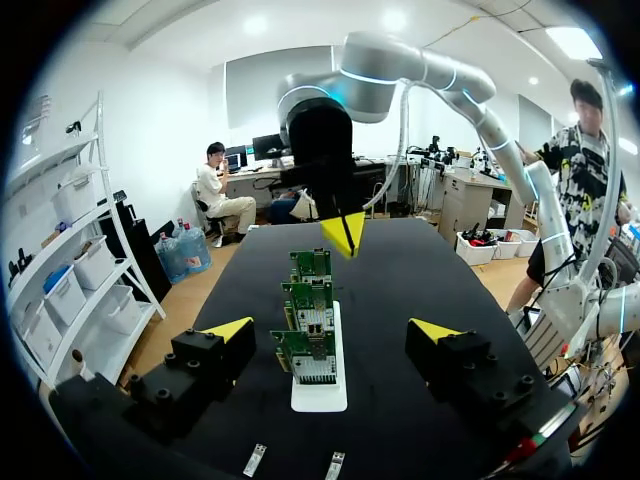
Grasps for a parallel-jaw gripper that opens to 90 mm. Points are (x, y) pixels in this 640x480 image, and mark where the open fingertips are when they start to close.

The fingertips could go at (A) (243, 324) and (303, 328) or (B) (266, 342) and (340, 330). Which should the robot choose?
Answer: B

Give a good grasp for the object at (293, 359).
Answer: [[268, 340], [341, 345]]

